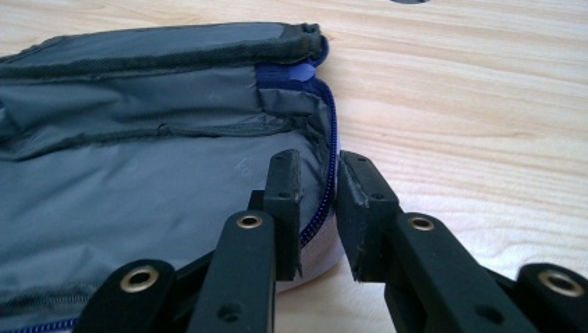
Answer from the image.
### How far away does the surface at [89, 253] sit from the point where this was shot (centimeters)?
~12.4 cm

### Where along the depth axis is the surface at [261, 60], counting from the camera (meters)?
~0.165 m

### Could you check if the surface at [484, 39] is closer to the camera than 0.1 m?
No

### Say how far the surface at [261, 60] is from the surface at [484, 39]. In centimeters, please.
~16.9 cm

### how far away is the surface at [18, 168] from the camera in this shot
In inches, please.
~6.7 in

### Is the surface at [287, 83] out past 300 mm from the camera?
No

